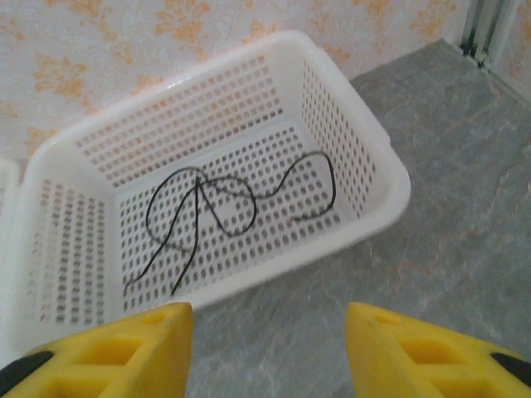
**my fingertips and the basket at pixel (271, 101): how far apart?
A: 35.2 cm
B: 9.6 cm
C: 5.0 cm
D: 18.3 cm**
A

